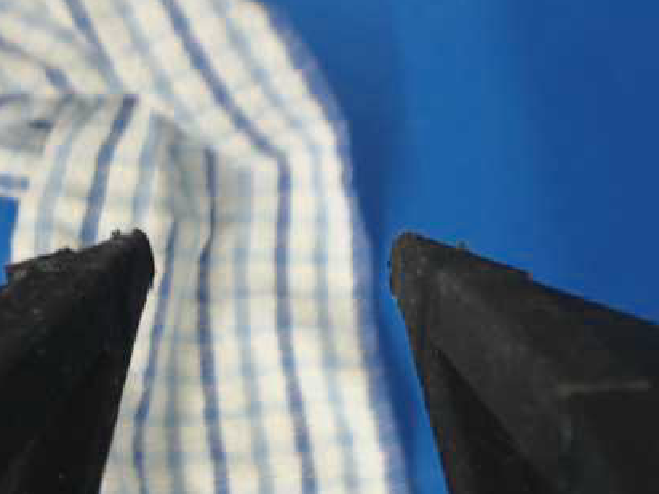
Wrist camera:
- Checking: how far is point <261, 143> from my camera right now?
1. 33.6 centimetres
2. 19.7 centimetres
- 1. 33.6 centimetres
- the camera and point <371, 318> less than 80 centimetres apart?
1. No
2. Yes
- 2. Yes
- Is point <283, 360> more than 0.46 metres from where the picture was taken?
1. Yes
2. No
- 2. No
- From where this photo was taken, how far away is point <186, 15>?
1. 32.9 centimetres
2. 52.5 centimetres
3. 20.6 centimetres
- 1. 32.9 centimetres
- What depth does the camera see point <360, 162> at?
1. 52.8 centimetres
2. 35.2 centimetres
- 2. 35.2 centimetres
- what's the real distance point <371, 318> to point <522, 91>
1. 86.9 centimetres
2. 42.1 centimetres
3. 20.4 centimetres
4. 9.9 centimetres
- 4. 9.9 centimetres
